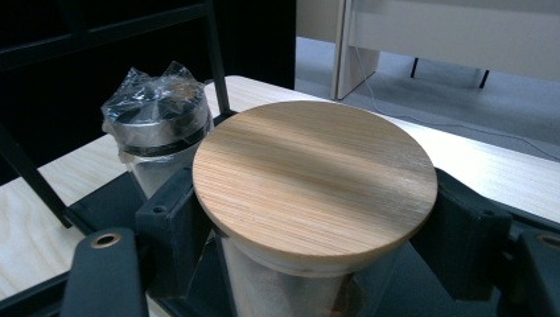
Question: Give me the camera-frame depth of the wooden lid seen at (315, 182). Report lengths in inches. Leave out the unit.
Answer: 2.4

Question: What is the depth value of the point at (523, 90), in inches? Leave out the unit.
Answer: 70.6

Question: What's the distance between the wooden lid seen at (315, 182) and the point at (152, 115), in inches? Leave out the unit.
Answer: 4.6

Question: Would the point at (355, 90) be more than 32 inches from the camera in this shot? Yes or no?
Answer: yes

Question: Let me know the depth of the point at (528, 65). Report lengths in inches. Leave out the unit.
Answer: 45.3

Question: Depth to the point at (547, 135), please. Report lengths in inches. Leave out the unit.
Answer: 56.1

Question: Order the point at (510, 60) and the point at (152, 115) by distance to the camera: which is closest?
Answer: point at (152, 115)

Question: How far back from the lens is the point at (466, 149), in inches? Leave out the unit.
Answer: 12.2

